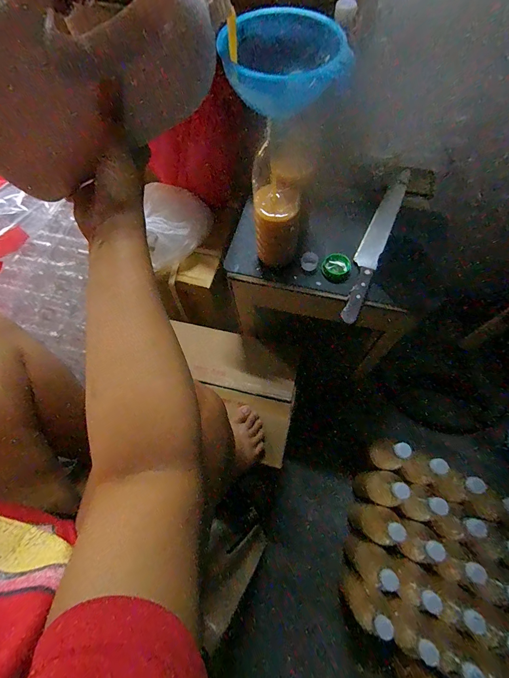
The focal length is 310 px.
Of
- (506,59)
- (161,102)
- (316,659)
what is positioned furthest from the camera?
(316,659)

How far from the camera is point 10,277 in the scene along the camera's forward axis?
2.169 feet

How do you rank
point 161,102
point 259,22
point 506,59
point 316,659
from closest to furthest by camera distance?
point 161,102 < point 259,22 < point 506,59 < point 316,659

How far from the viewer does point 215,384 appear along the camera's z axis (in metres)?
0.734

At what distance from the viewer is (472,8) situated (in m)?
0.517

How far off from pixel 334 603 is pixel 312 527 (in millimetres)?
167

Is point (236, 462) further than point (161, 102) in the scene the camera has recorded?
Yes

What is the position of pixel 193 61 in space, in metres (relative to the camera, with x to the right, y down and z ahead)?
(-0.055, -0.250, 0.283)

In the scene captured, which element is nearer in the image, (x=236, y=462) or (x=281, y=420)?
(x=236, y=462)

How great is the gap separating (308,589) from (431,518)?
0.338 m

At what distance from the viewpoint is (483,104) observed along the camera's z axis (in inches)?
23.50

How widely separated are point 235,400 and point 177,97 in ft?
1.821

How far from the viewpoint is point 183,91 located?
0.299m

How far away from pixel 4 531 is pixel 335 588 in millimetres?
746

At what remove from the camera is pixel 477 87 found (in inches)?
23.08

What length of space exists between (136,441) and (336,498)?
777 millimetres

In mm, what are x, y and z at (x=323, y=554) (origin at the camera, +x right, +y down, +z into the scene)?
(173, 540, 787)

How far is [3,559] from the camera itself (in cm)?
23.4

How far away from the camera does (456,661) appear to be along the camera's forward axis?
607 mm

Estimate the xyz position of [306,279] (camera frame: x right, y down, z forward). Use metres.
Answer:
(0.099, -0.113, 0.593)

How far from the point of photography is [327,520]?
837mm

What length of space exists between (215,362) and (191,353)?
2.58 inches
